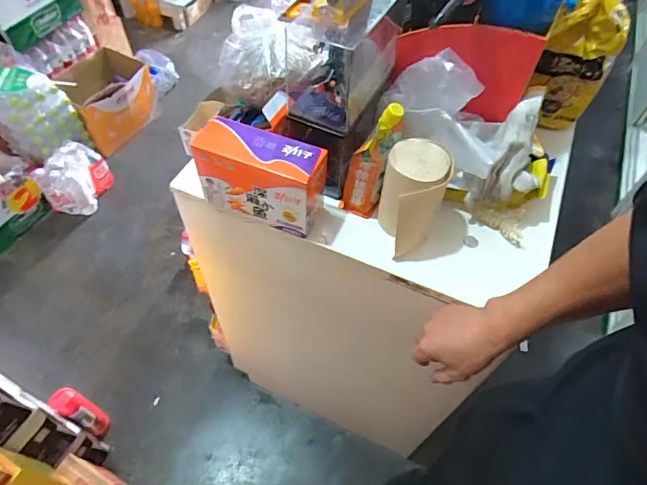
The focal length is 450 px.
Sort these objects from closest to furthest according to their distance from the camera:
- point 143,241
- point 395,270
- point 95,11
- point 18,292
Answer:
1. point 395,270
2. point 18,292
3. point 143,241
4. point 95,11

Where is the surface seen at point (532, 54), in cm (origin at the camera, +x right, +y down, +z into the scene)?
(30.0, -27.2, 65.4)

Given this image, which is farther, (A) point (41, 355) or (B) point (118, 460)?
(A) point (41, 355)

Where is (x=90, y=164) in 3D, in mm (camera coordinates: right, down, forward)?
(-979, -327, 1865)

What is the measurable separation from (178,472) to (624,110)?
2569mm

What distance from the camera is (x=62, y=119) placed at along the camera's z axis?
1.80 m

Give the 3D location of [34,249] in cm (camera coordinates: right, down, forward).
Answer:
(-119.4, 2.8, 183.4)

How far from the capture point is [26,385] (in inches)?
57.58

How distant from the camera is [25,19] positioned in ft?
5.78

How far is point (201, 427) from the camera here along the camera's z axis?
4.670 ft

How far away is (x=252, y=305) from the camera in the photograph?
928 millimetres

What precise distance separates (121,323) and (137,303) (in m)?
0.10

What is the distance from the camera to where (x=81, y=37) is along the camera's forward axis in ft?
6.60

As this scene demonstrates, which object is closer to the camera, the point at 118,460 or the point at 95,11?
the point at 118,460

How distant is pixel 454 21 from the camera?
2.166ft

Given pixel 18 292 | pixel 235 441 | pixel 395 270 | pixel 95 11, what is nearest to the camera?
pixel 395 270

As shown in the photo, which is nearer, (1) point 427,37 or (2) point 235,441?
(1) point 427,37

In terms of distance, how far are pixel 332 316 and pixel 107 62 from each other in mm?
1831

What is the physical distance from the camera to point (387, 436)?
1.24 meters

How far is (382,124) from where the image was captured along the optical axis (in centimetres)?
61.9

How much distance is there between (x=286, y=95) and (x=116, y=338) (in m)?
1.22

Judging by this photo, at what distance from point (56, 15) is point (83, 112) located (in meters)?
0.44

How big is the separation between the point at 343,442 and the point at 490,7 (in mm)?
1222
